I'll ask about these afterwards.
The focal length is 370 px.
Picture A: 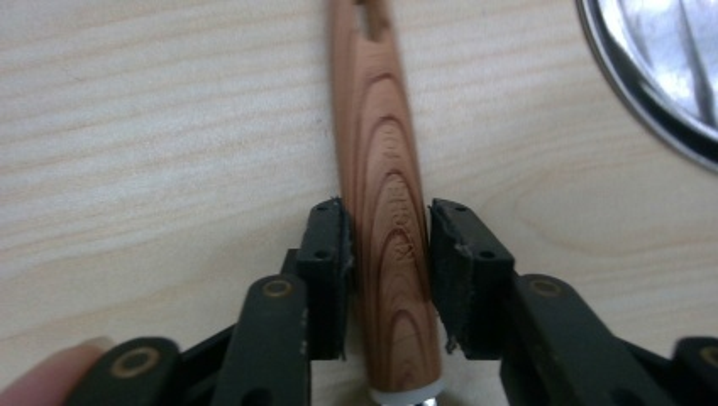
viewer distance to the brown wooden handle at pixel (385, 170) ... 9.2 cm
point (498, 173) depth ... 12.0 cm
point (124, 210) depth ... 11.3 cm
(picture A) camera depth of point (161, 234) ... 11.4 cm
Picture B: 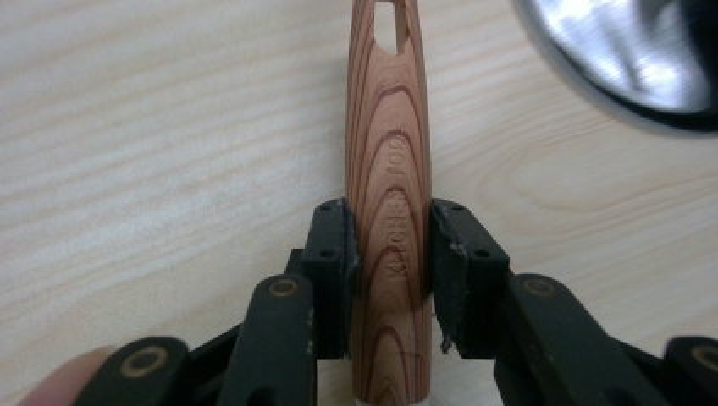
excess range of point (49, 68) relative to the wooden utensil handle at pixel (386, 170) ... 3.3 cm
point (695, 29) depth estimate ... 16.2 cm
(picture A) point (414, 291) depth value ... 9.2 cm
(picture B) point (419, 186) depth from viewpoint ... 9.5 cm
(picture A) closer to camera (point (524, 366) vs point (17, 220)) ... point (524, 366)
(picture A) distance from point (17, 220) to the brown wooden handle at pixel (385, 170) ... 11.3 cm
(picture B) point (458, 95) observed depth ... 14.5 cm
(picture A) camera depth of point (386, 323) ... 9.1 cm
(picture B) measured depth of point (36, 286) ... 11.5 cm
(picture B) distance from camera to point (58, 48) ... 12.8 cm
